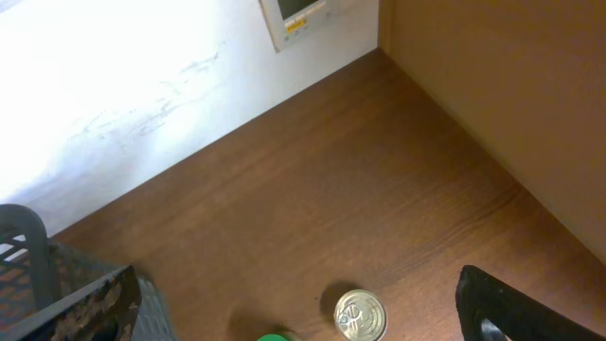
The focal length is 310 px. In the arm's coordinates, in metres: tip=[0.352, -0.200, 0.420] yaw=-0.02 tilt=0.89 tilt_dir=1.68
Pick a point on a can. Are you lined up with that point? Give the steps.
Can: at (361, 314)
Going straight down, the gripper lands at: (345, 311)
Gap right in the picture ≈ 0.023 m
Gap up in the picture ≈ -0.004 m
Picture right, in the arm's axes = (cos(yaw), sin(yaw)) = (cos(-0.02), sin(-0.02)) = (1.000, -0.020)
Picture up, in the arm's axes = (-sin(yaw), cos(yaw)) = (0.020, 1.000)
Move = gap right · picture right + gap up · picture up = 0.023 · (1.000, -0.020) + (-0.004) · (0.020, 1.000) = (0.023, -0.004) m
Target = tip + move = (0.352, -0.200) + (0.023, -0.004) = (0.375, -0.204) m
Length of the move = √(0.023² + (-0.004)²) = 0.023 m
Lined up (within 0.02 m)? 0.023 ≥ 0.02, so no
